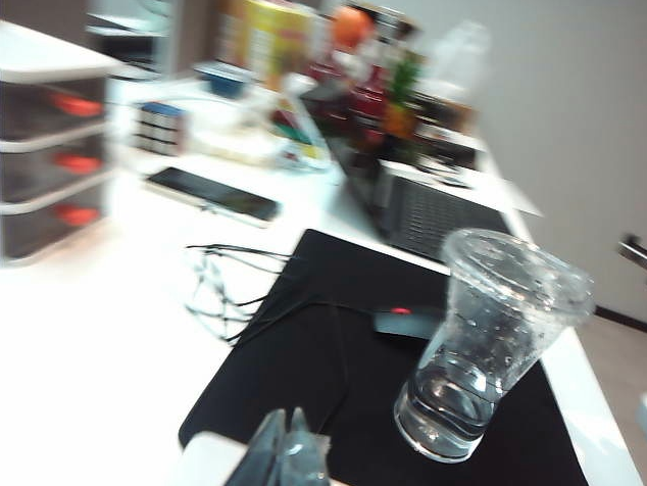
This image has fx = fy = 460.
Q: Is the camera closer to the spot at pixel <614, 355> than to the spot at pixel <38, 104>?
A: no
Q: Who is nearer to the camera, the spot at pixel <380, 50> or the spot at pixel <65, 347>? Answer in a sentence.
A: Of the spot at pixel <380, 50> and the spot at pixel <65, 347>, the one in front from the camera's view is the spot at pixel <65, 347>.
Q: Report the depth value at the spot at pixel <451, 371>. (Unit: m) Round it. Answer in a sentence.
A: The spot at pixel <451, 371> is at a depth of 0.30 meters.
Q: What depth does the camera see the spot at pixel <602, 195> at, in m? Round it. Answer in a sentence.
A: The distance from the camera to the spot at pixel <602, 195> is 1.76 meters.
Q: How far is the spot at pixel <85, 111> from where the picture was taken, in m? Round it. Answer in a sentence.
A: From where the picture was taken, the spot at pixel <85, 111> is about 0.38 meters away.
Q: How far do you reckon the spot at pixel <614, 355> is from the spot at pixel <38, 104>, in m? Round it. Answer in a sentence.
A: A string stretched from the spot at pixel <614, 355> to the spot at pixel <38, 104> would measure 1.98 meters.
